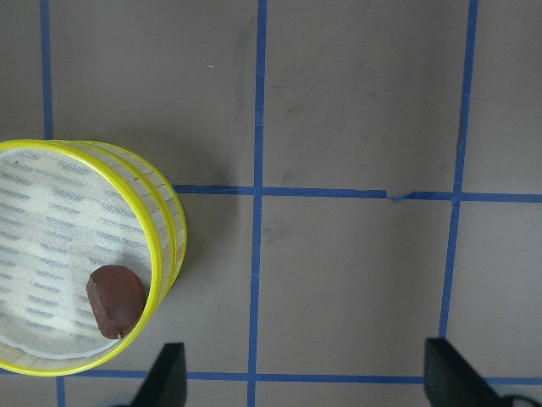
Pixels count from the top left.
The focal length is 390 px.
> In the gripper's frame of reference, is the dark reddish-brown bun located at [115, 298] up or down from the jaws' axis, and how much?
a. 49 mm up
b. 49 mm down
b.
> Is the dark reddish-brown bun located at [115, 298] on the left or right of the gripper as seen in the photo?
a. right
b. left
b.
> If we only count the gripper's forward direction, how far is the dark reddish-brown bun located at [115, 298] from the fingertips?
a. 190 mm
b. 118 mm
a.
